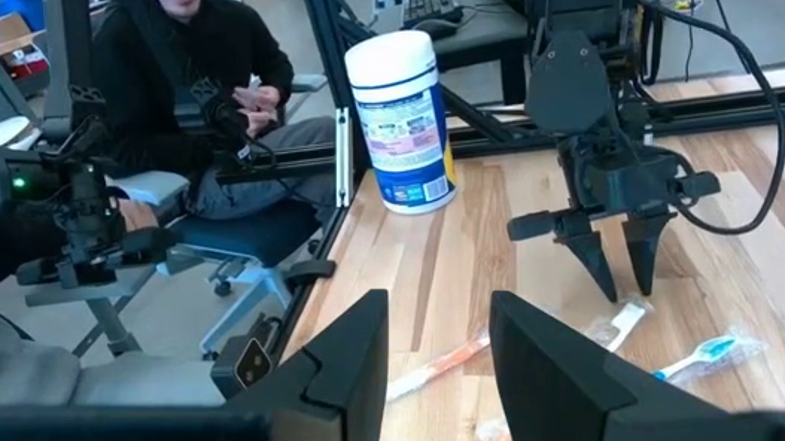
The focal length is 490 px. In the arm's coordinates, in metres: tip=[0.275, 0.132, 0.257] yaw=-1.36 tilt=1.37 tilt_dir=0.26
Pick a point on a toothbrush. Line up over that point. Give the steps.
Toothbrush: pixel (712, 349)
Spot straight below the gripper: below the image
Error right in the image ≈ 0.188 m
Error up in the image ≈ 0.186 m
Image right, in the arm's axes = (cos(yaw), sin(yaw)) = (cos(-1.36), sin(-1.36)) = (0.209, -0.978)
Image up, in the arm's axes = (-sin(yaw), cos(yaw)) = (0.978, 0.209)
Move = error right * image right + error up * image up = 0.188 * (0.209, -0.978) + 0.186 * (0.978, 0.209) = (0.221, -0.145) m
Target = tip + move = (0.275, 0.132) + (0.221, -0.145) = (0.496, -0.013) m
Length of the move = sqrt(0.221^2 + (-0.145)^2) = 0.264 m
Lined up already (within 0.02 m)? 0.264 >= 0.02, so no
